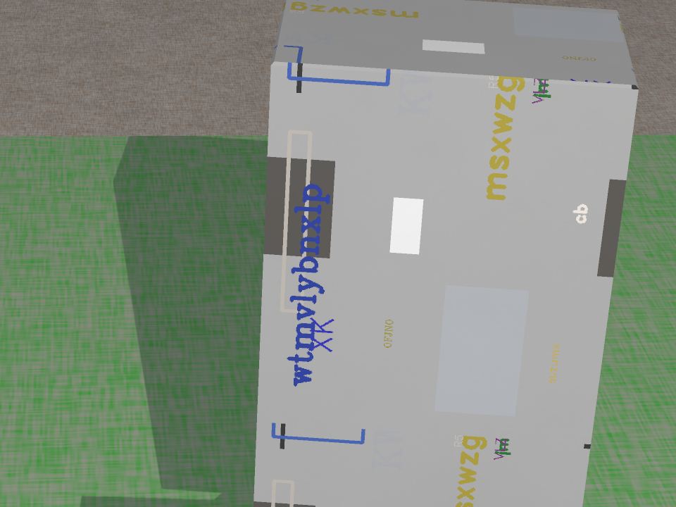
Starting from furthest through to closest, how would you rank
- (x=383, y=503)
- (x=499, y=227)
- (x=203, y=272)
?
(x=203, y=272), (x=383, y=503), (x=499, y=227)

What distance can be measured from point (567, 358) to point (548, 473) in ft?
0.131

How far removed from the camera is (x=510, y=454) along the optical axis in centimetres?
56.5

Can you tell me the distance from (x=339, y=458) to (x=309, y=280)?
6.1 centimetres

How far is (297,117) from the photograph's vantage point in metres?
0.519

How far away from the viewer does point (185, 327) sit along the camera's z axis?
106.3 centimetres

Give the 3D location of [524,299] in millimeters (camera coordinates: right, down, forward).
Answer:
(53, 13, 541)

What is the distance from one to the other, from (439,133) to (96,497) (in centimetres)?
44.3

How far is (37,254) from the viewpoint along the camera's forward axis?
1.132 m

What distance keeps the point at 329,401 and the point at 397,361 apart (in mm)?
25

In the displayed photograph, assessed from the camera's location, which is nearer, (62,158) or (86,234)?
(86,234)

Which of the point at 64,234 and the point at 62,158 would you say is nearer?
the point at 64,234

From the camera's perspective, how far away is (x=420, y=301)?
0.543m

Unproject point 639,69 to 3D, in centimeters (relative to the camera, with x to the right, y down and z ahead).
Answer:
(60.5, -36.9, 379.1)

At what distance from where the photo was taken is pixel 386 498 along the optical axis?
0.574m

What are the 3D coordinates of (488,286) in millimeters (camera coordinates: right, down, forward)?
(43, 10, 540)

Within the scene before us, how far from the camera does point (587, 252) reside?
53.4 centimetres

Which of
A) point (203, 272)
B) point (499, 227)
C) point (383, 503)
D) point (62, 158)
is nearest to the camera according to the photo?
point (499, 227)

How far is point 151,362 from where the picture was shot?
40.41 inches

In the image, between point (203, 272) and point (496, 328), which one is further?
point (203, 272)

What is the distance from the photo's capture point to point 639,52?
387.6 centimetres

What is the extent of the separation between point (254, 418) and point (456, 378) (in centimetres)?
43.7

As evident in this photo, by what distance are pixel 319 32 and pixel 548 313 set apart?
0.339 feet
